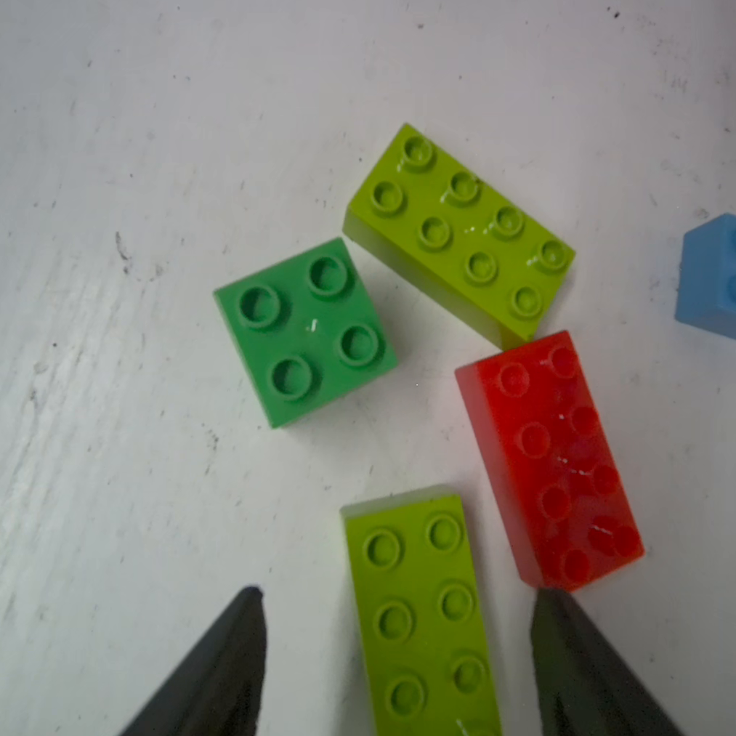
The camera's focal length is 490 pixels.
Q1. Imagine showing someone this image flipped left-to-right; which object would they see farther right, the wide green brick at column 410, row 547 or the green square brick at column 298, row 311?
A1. The green square brick

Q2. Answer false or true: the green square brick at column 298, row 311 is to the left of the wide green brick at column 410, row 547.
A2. True

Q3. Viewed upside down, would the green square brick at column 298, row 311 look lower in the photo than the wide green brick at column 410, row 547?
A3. Yes

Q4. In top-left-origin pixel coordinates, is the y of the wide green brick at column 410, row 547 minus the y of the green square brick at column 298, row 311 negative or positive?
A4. Positive

